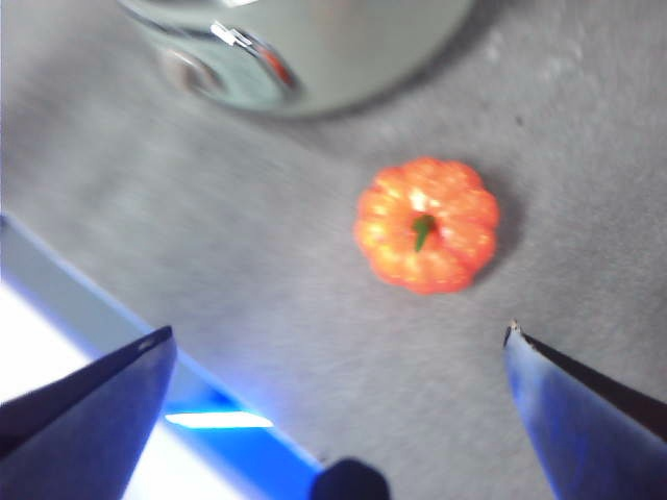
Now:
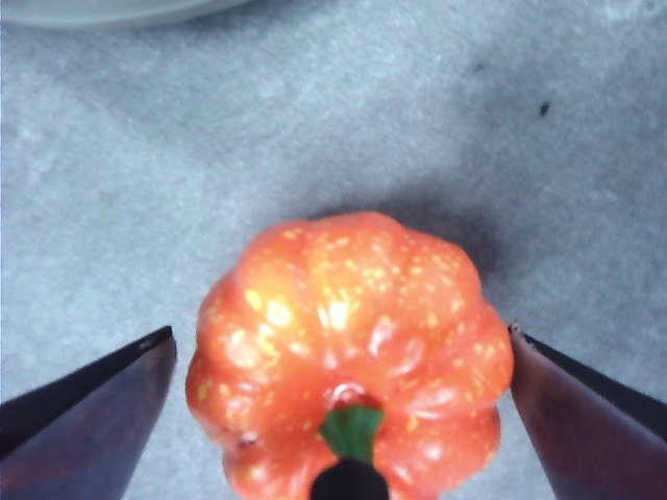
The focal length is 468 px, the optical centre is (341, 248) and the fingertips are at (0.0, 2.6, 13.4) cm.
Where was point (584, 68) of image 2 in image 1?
[536, 100]
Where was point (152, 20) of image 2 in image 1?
[336, 111]
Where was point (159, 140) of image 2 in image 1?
[339, 158]
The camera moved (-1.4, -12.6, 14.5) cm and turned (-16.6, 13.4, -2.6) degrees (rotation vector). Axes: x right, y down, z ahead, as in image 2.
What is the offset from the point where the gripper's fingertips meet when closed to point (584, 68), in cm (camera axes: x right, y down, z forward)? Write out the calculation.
Same point in image 1: (536, 100)
Lens distortion: small
Without the rotation = (536, 100) rotated by (16.6, -13.4, 2.6) degrees = (444, -44)
Disparity in x = 444 - 584 = -140 px
Pixels from centre = 444 - 341 = 103 px
Depth = (focal length × move right - pixels from centre × move ahead) / disparity = (468 × (-1.4) - 103 × 14.5) / (-140) = (-655.2 - 1493.5) / (-140) = -2148.7 / (-140) = 15.3 cm
Right of the camera = (x - centre x) × depth / focal length = (584 - 341) × 15.3 / 468 = 7.9 cm
Down from the camera = (y - centre y) × depth / focal length = (68 - 248) × 15.3 / 468 = -5.9 cm
Offset = (right, down, depth) - fingertips = (7.9, -5.9, 15.3) - (0.0, 2.6, 13.4) = (7.9, -8.5, 1.9) cm
Between the fingers? no
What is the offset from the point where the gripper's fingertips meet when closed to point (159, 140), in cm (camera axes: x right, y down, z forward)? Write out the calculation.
Same point in image 1: (339, 158)
Lens distortion: small
Without the rotation = (339, 158) rotated by (16.6, -13.4, 2.6) degrees = (228, -4)
Disparity in y = -4 - 140 = -144 px
Pixels from centre = -4 - 248 = -252 px
Depth = (focal length × move down - pixels from centre × move ahead) / disparity = (468 × (-12.6) - (-252) × 14.5) / (-144) = (-5896.8 - (-3654)) / (-144) = -2242.8 / (-144) = 15.6 cm
Right of the camera = (x - centre x) × depth / focal length = (159 - 341) × 15.6 / 468 = -6.1 cm
Down from the camera = (y - centre y) × depth / focal length = (140 - 248) × 15.6 / 468 = -3.6 cm
Offset = (right, down, depth) - fingertips = (-6.1, -3.6, 15.6) - (0.0, 2.6, 13.4) = (-6.1, -6.2, 2.2) cm
Between the fingers? no
